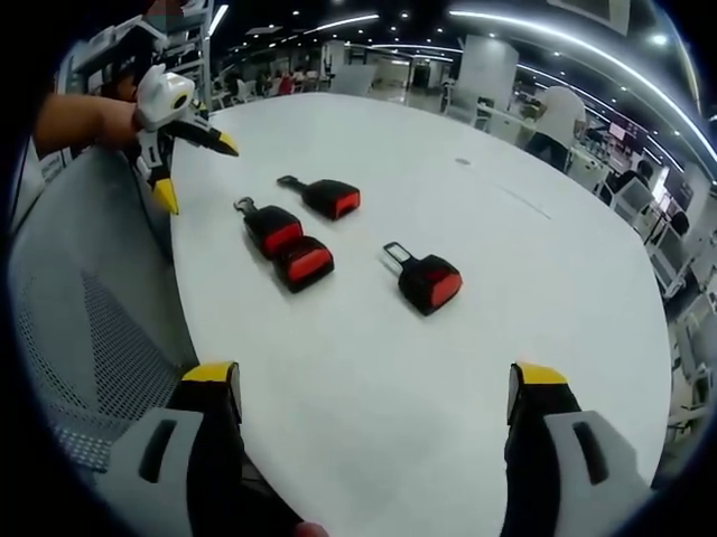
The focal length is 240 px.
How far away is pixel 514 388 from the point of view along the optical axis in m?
0.084

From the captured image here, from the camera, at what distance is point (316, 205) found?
31.2 centimetres

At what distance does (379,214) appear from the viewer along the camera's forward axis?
0.343m

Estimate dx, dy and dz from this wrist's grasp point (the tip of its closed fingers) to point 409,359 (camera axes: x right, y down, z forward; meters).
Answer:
(0.034, 0.015, 0.064)

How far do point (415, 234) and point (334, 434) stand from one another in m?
0.260

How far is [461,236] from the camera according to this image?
0.327 m

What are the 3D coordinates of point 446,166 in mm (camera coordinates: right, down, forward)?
(201, -256, 527)

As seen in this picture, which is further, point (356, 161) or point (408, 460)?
point (356, 161)

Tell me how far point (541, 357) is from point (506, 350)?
5.0 centimetres

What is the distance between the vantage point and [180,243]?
26.0 centimetres

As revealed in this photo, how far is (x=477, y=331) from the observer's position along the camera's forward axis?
0.214 meters

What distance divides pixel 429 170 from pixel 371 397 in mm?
476

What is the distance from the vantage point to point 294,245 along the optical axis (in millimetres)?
231

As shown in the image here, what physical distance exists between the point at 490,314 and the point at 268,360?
224 mm

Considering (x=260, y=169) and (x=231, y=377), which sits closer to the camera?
(x=231, y=377)

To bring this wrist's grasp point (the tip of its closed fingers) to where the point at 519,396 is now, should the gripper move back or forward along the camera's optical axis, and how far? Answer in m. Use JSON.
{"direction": "back", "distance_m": 0.051}

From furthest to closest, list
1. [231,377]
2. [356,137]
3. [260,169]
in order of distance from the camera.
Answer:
[356,137] > [260,169] > [231,377]

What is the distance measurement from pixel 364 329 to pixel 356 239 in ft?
0.415

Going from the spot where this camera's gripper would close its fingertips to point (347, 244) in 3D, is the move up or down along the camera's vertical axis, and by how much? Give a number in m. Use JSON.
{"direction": "up", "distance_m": 0.092}

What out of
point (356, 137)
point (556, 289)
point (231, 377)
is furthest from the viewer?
point (356, 137)

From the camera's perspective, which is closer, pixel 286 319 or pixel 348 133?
pixel 286 319

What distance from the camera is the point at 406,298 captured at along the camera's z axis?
0.776ft

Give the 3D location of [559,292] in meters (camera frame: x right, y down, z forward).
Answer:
(0.289, 0.035, 0.265)

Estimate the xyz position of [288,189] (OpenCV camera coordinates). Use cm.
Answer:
(-13.0, -13.5, 37.3)

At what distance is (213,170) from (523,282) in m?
0.618

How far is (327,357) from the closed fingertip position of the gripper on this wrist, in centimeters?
7.0

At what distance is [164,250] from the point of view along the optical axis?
24.8 centimetres
